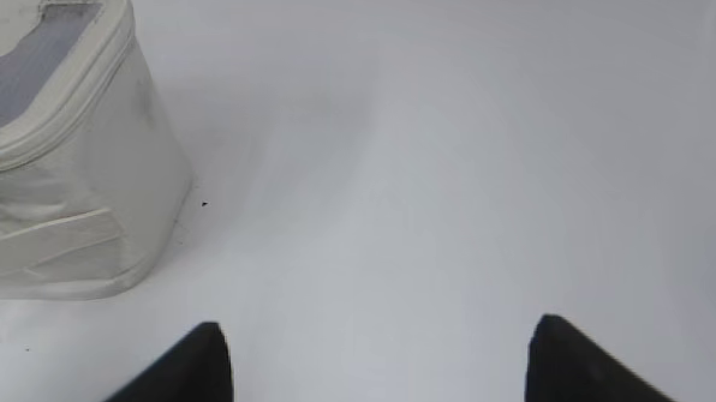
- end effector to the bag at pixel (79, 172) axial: 21.6 cm
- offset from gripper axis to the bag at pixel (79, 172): Left: 16.1 cm, down: 2.5 cm
